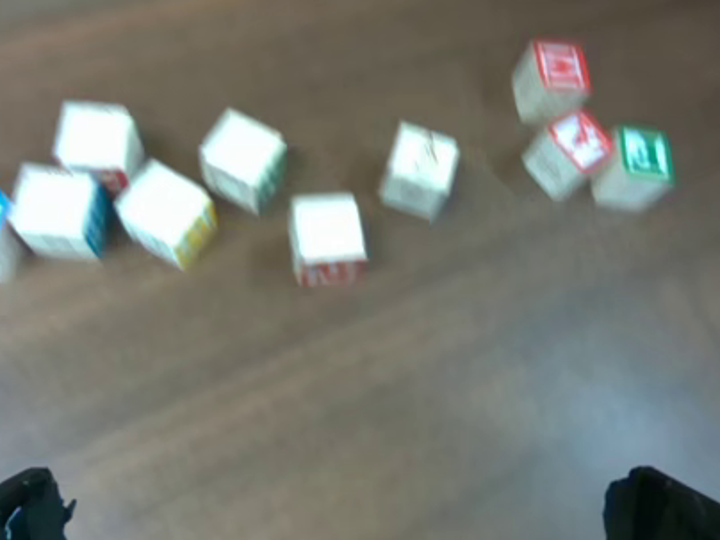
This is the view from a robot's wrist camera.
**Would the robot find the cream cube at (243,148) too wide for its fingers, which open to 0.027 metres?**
Yes.

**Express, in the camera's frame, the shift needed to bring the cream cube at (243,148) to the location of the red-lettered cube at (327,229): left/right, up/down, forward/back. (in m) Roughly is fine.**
Right 0.04 metres / down 0.04 metres / back 0.01 metres.

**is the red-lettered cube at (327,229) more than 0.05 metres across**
No.

